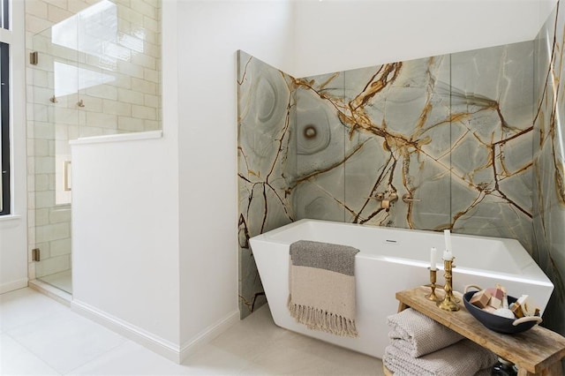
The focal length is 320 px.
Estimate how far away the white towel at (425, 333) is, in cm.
131.0
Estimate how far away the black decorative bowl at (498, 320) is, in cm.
114.7
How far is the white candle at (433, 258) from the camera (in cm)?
147.8
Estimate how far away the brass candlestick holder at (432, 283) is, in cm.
146.2
